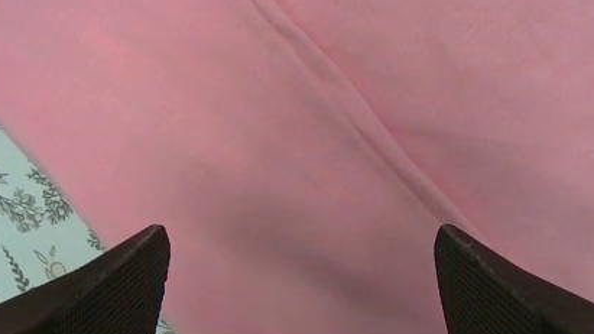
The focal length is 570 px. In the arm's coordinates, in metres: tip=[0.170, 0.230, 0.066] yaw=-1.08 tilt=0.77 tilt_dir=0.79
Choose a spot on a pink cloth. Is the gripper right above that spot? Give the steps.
Pink cloth: pixel (297, 39)
Spot straight below the gripper: (342, 199)
Gap right in the image ≈ -0.015 m
Gap up in the image ≈ 0.055 m
Image right, in the arm's axes = (cos(yaw), sin(yaw)) = (cos(-1.08), sin(-1.08)) = (0.471, -0.882)
Image up, in the arm's axes = (-sin(yaw), cos(yaw)) = (0.882, 0.471)
Move = gap right × image right + gap up × image up = -0.015 × (0.471, -0.882) + 0.055 × (0.882, 0.471) = (0.041, 0.039) m
Goal = tip + move = (0.170, 0.230) + (0.041, 0.039) = (0.211, 0.269) m
Distance to move = √(0.041² + 0.039²) = 0.057 m
Lined up (within 0.02 m)? 0.057 ≥ 0.02, so no
